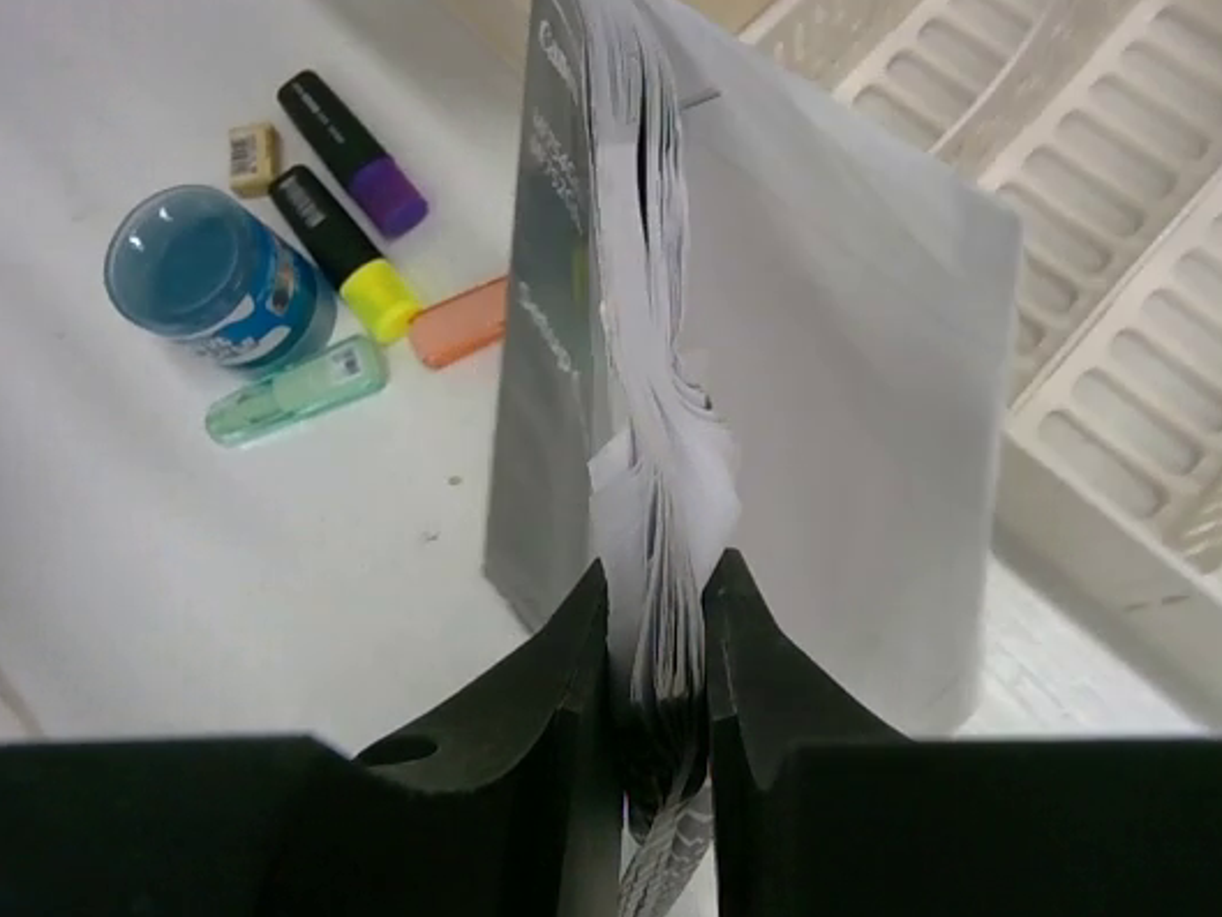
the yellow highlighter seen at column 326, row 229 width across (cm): 2.7
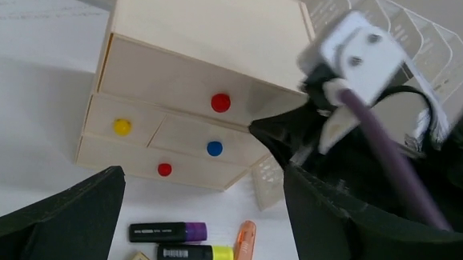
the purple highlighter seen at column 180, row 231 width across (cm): 2.5
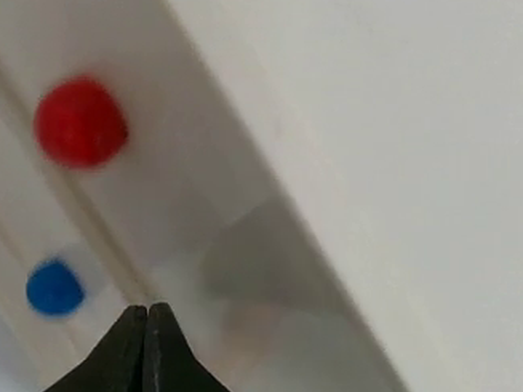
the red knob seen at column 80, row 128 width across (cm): 1.8
